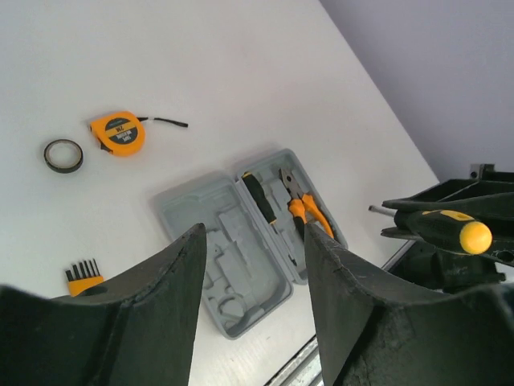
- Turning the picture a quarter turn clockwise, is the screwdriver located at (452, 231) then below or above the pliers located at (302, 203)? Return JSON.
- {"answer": "below"}
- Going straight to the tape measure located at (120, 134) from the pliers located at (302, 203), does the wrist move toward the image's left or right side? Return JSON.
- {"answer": "left"}
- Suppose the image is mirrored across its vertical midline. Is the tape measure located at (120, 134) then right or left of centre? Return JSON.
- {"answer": "right"}
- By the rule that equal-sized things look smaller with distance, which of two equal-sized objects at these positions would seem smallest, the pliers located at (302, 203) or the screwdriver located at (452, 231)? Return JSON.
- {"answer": "the pliers"}
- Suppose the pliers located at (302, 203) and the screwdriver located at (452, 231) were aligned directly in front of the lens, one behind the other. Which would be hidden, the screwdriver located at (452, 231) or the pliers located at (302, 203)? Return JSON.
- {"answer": "the pliers"}
